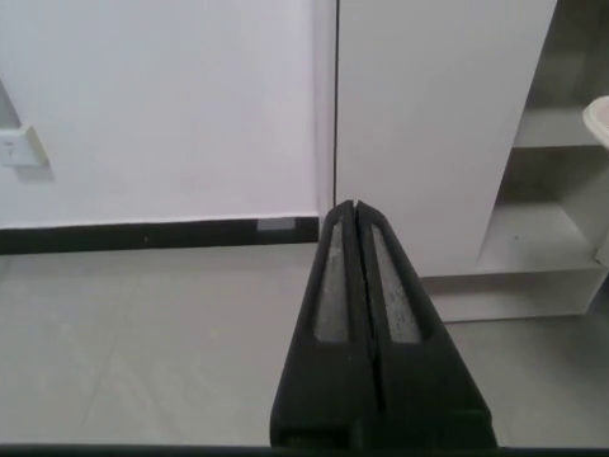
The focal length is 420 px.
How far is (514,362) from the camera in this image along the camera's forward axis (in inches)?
26.87

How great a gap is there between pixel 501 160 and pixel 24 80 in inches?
29.63

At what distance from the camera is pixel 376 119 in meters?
0.49

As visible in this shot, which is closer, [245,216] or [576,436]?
[576,436]

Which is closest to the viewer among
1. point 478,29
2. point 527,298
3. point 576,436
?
point 478,29

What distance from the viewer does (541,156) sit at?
81.1cm

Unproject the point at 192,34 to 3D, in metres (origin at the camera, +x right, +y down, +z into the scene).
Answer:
(-0.178, -0.308, 0.662)

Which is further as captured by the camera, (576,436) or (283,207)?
(283,207)

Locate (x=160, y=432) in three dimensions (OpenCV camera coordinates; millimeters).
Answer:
(-214, 303, 611)

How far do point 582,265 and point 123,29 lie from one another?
0.83m

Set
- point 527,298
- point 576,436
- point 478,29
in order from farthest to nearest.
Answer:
point 527,298 > point 576,436 > point 478,29

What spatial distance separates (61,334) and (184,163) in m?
0.38

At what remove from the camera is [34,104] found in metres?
0.71

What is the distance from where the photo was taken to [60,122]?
0.73 metres

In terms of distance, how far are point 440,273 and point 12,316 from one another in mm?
772

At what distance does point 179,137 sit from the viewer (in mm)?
757

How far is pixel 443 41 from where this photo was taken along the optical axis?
1.436 feet

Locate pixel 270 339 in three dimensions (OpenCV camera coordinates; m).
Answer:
(-0.058, 0.194, 0.718)

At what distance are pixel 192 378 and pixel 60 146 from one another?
0.48 metres

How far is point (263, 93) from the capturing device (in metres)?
0.72

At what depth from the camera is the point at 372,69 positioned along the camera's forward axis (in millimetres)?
450

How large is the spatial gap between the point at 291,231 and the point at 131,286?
0.33 meters

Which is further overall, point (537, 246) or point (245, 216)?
point (245, 216)
